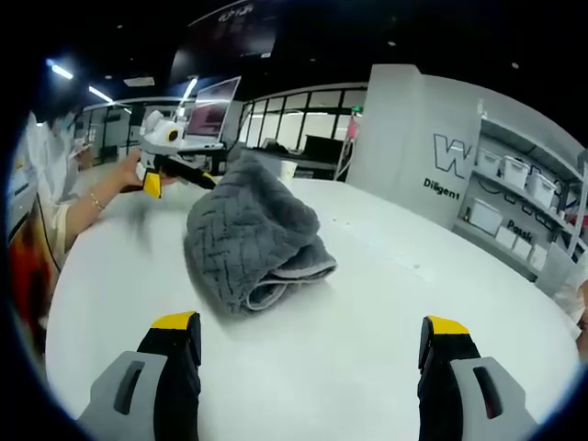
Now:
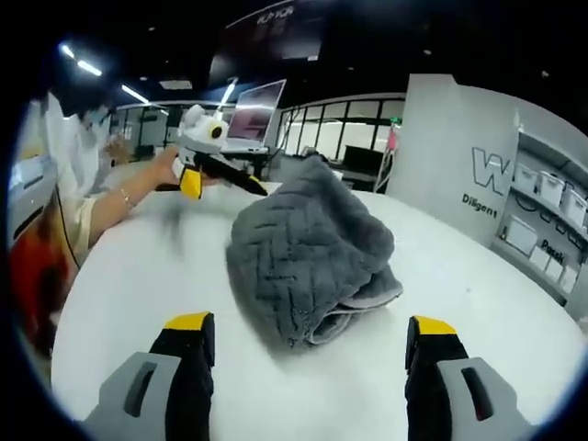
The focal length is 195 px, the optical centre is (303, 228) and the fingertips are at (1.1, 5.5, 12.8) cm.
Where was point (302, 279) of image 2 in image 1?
[234, 252]
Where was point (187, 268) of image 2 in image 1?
[154, 262]
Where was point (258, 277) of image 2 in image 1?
[204, 256]
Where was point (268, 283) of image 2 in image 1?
[211, 259]
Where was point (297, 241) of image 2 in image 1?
[230, 222]
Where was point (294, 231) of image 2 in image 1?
[228, 215]
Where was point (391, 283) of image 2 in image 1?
[322, 256]
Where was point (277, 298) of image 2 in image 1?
[217, 270]
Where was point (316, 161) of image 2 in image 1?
[250, 156]
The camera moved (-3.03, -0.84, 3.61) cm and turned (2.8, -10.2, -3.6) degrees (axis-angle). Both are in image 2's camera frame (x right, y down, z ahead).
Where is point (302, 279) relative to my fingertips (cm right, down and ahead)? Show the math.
Match in image 1: (234, 252)
Lens distortion: too large to triangulate
Depth: about 13.9 cm
Right of the camera = (x - centre x) * depth / focal length = (302 - 303) * 13.9 / 195 = -0.1 cm
Down from the camera = (y - centre y) * depth / focal length = (279 - 228) * 13.9 / 195 = 3.6 cm
From the fingertips = (right, down, depth) - fingertips = (-0.1, 3.6, 13.9) - (1.1, 5.5, 12.8) = (-1.2, -1.9, 1.1) cm
If I closed now, would that point be between the fingertips? no
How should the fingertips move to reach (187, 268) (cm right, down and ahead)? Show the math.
Match in image 1: (154, 262)
Lens distortion: too large to triangulate
Depth: about 20.8 cm
Right of the camera: about -14.4 cm
Down from the camera: about 5.0 cm
From the fingertips = (right, down, depth) - fingertips = (-14.4, 5.0, 20.8) - (1.1, 5.5, 12.8) = (-15.5, -0.5, 8.0) cm
If I closed now, would that point be between the fingertips? no
